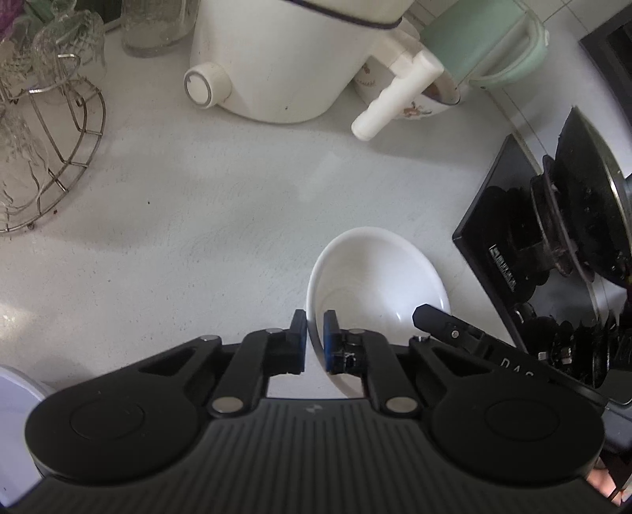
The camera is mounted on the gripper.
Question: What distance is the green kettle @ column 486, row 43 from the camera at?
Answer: about 32.5 centimeters

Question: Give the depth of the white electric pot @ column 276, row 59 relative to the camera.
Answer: about 18.3 centimeters

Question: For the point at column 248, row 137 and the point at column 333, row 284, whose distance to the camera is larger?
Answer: the point at column 248, row 137

